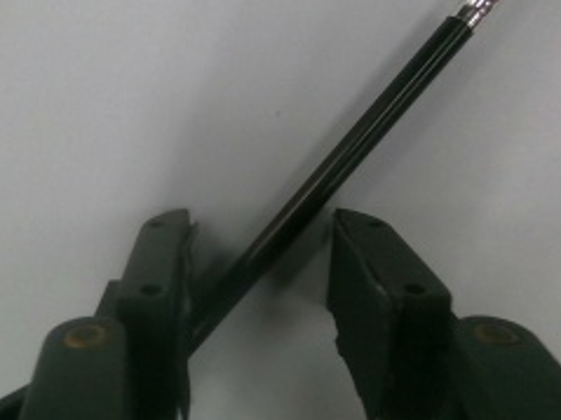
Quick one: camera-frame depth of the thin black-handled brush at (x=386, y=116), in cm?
10.5
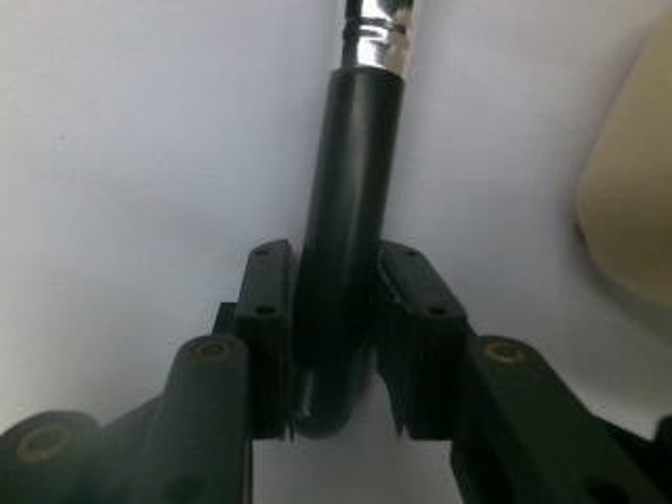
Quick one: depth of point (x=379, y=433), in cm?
11.2
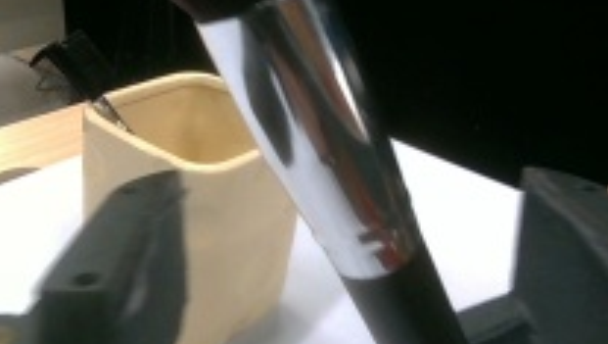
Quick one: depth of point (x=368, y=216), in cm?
10.3
